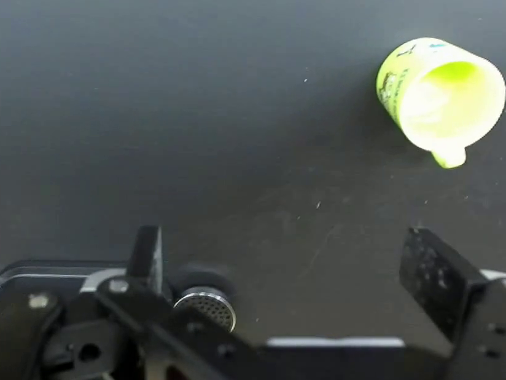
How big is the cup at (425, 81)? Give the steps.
Real size ≈ 12.2 cm
Opposite edges: (390, 53), (487, 131)
Apparent size = √((487 − 390)² + (131 − 53)²) = 124 px
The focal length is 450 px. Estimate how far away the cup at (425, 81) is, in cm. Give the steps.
Depth = focal length × real size ÷ apparent size = 450 × 12.2 ÷ 124 = 44.3 cm
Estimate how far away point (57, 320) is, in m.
0.102
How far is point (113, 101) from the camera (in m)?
0.530
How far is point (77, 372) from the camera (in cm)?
11.3
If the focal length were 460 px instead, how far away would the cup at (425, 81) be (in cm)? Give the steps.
Depth = focal length × real size ÷ apparent size = 460 × 12.2 ÷ 124 = 45.3 cm
